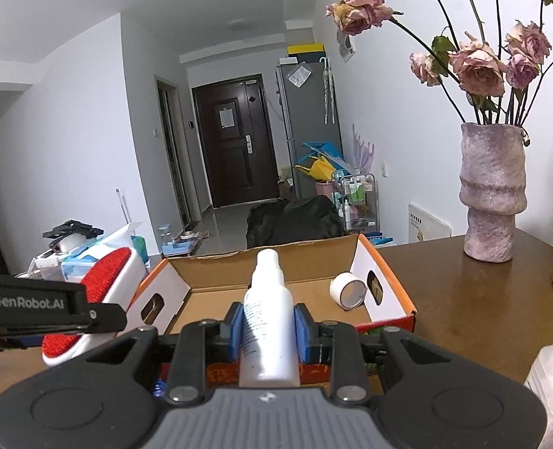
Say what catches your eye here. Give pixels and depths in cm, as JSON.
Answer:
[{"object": "white spray bottle", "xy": [268, 318], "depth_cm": 12.3}, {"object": "wooden table", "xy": [460, 292], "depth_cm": 35.3}, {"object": "brush", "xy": [109, 276], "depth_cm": 18.3}]

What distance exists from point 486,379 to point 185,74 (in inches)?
200.56

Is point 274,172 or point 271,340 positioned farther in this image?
point 274,172

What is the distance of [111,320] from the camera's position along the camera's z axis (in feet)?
0.48

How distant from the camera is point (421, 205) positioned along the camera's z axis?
126.5 cm

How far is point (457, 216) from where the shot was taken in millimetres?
949

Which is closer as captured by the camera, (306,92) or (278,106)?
(306,92)

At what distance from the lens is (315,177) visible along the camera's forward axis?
8.612 ft

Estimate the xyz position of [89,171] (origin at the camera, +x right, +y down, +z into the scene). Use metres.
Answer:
(-1.911, -0.573, 2.446)

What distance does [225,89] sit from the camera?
430.7 centimetres

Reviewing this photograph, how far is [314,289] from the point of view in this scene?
0.44 meters

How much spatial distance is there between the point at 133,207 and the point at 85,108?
120.2 cm

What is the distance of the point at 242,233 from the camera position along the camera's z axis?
329.8 centimetres

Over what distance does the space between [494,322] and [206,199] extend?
4645 millimetres

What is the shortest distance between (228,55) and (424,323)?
4827 mm

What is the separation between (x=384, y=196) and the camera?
1813mm

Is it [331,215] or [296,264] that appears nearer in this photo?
[296,264]

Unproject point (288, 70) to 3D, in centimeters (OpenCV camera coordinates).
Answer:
(13.7, -160.8, 267.2)
